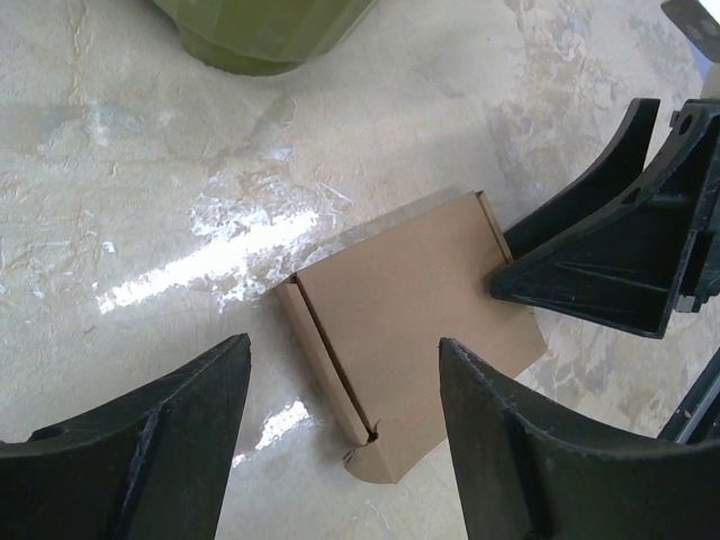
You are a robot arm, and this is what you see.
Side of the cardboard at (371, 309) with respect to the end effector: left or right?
right

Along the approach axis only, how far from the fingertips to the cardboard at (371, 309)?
4.3 centimeters

